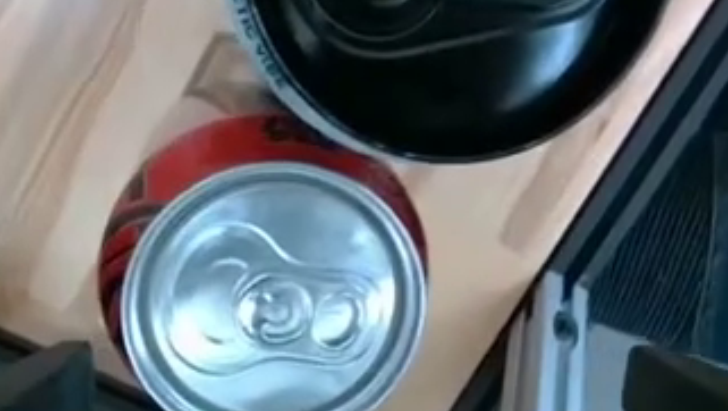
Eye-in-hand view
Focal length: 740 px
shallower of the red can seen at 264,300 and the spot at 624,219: the red can seen at 264,300
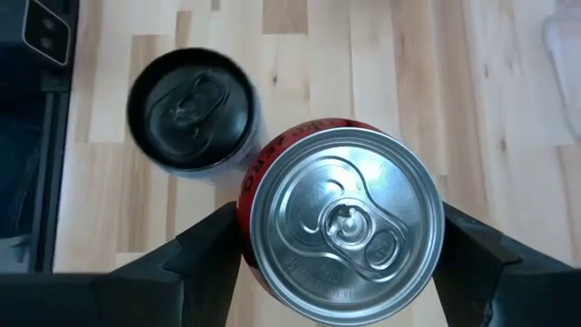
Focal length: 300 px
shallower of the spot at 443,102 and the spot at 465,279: the spot at 465,279
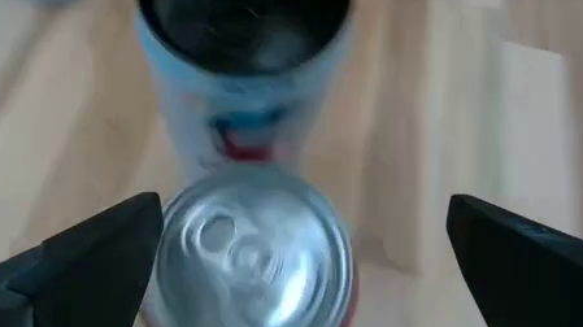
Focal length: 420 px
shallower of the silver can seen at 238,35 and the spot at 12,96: the silver can seen at 238,35
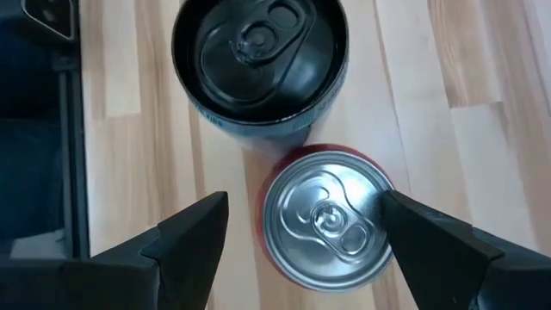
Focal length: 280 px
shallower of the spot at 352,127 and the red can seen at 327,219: the red can seen at 327,219
